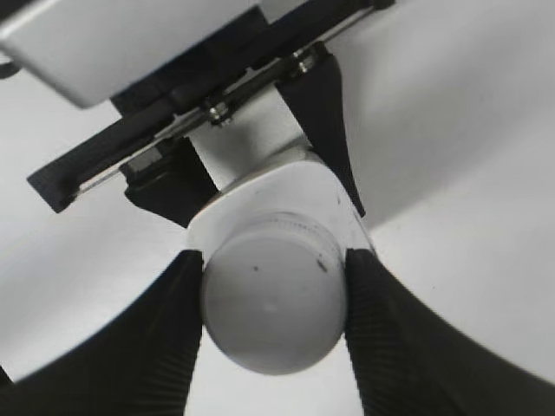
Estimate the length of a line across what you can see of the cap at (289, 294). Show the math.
Real size ≈ 3.6 cm
Edge pixels: (202, 294), (345, 294)
Size in the image = 345 - 202 = 143 px
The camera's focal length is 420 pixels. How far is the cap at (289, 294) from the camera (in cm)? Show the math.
Distance = focal length · real size / size in the image = 420 · 3.6 / 143 = 10.6 cm
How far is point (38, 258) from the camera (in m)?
0.255
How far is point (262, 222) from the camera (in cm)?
11.0
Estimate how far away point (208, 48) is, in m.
0.128
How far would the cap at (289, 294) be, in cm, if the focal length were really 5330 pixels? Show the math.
Distance = focal length · real size / size in the image = 5330 · 3.6 / 143 = 134.2 cm
